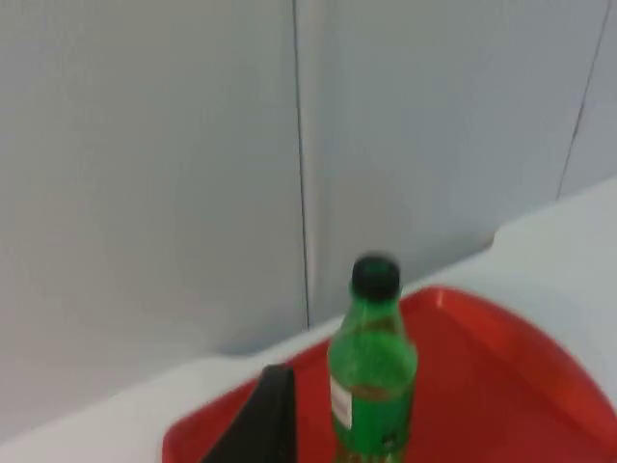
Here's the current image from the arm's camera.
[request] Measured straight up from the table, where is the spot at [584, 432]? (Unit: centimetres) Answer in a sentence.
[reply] Its height is 0 cm.
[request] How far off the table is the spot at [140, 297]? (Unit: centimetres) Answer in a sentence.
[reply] Its height is 11 cm.
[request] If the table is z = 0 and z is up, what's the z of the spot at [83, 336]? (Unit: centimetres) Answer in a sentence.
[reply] It's 9 cm up.
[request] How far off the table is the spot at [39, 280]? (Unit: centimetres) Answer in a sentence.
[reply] It's 16 cm up.
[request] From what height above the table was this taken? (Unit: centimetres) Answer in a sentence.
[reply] The camera is at 48 cm.
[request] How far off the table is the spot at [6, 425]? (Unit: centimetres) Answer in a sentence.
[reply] Its height is 2 cm.
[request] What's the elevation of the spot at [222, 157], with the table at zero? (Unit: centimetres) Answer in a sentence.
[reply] It's 22 cm up.
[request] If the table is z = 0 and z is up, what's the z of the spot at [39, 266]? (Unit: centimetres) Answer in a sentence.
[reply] Its height is 18 cm.
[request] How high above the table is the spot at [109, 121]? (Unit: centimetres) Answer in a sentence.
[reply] Its height is 28 cm.
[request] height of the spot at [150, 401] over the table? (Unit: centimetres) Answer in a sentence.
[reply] It's 0 cm up.
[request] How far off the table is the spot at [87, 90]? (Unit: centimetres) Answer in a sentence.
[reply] It's 30 cm up.
